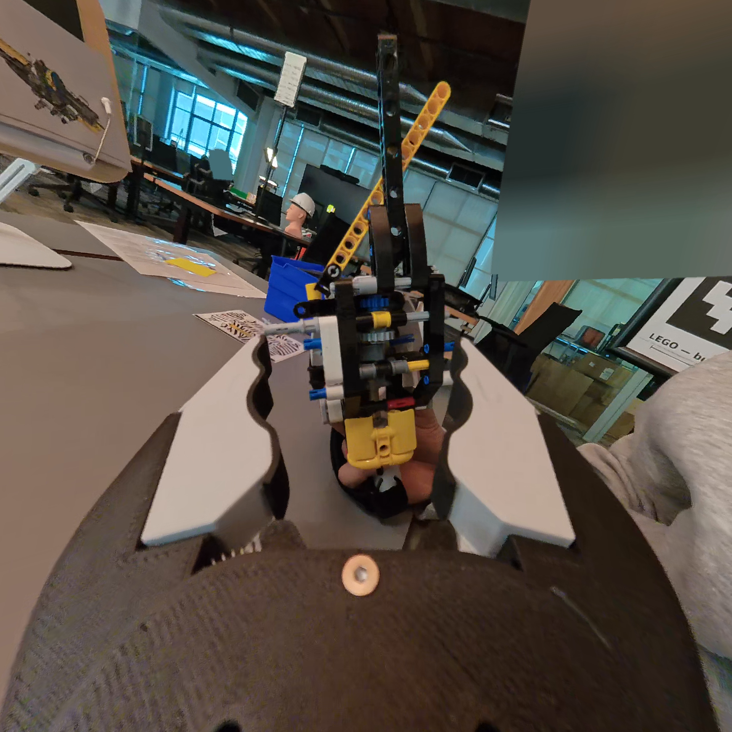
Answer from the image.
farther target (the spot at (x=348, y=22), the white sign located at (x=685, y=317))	spot at (x=348, y=22)
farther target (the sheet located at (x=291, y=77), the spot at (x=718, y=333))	sheet located at (x=291, y=77)
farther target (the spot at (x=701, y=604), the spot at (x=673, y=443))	spot at (x=673, y=443)
